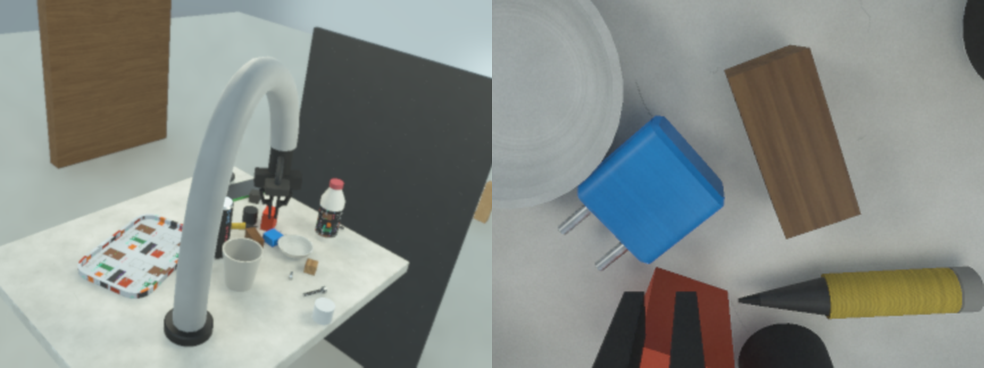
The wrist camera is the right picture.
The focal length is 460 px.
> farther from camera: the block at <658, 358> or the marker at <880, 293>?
That's the marker.
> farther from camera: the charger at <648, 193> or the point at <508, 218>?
That's the point at <508, 218>.
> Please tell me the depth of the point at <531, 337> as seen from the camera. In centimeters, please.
Looks like 18.7 cm.
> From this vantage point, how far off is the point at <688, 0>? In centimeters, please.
Around 15.0 cm.
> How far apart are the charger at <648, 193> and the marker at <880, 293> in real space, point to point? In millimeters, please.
Roughly 92 mm in a straight line.
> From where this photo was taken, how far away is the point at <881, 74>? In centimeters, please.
Roughly 16.3 cm.
